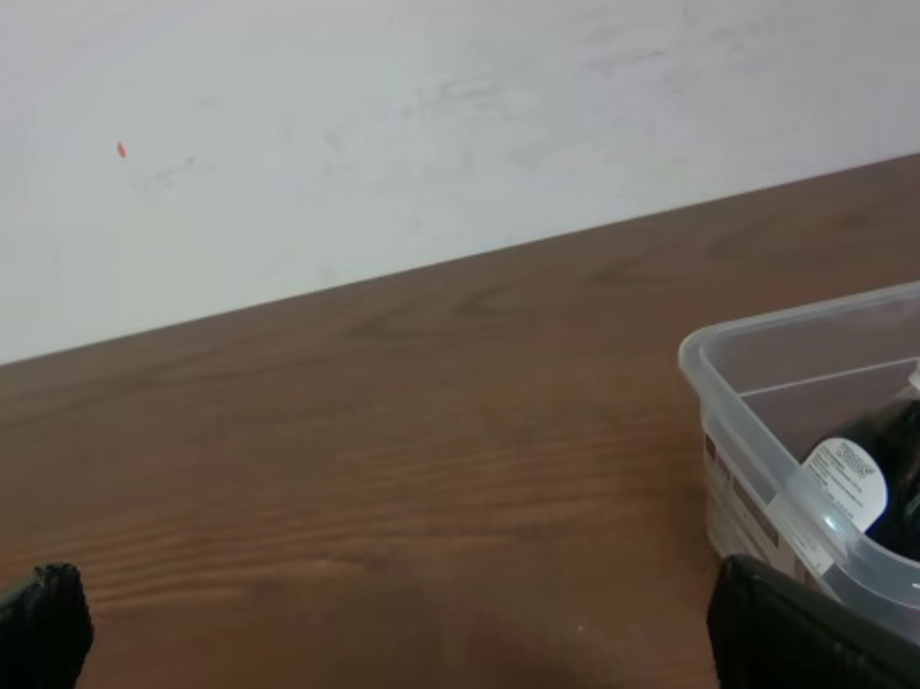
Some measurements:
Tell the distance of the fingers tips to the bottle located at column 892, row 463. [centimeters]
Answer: 20.1 centimetres
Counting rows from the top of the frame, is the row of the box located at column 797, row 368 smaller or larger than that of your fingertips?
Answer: Smaller
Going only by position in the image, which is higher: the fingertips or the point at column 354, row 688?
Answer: The fingertips
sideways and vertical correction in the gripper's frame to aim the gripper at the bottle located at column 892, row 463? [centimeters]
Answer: 16.5 centimetres right, 5.0 centimetres down
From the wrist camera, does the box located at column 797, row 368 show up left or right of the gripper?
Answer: Right
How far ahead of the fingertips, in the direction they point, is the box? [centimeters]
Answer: 16.7 centimetres
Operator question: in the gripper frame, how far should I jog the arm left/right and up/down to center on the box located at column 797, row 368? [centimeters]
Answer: 17.0 centimetres right, 4.8 centimetres down
